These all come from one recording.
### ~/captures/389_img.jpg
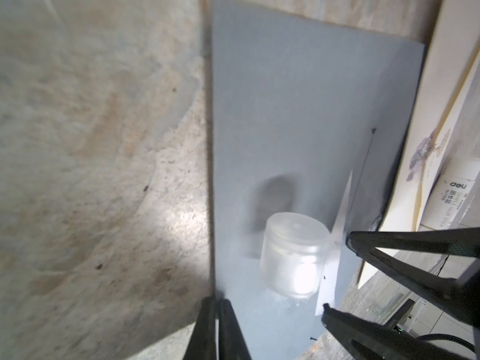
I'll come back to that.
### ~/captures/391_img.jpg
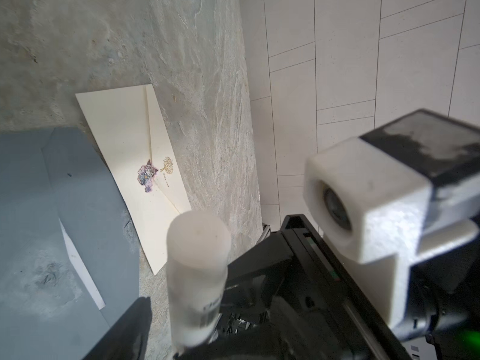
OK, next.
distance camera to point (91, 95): 7.6 inches.
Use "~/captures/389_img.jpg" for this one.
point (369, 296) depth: 10.4 inches.
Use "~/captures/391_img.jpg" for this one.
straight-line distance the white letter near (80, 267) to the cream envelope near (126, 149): 5.0 inches.
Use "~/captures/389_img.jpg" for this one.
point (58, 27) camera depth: 1.5 inches.
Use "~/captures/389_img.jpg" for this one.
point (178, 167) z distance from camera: 2.4 inches.
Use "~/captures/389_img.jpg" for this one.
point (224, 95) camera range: 2.5 inches.
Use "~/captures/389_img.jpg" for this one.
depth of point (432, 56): 5.1 inches.
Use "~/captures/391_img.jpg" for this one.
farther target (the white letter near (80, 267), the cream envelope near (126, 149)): The cream envelope.
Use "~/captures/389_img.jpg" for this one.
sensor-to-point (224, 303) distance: 3.3 inches.
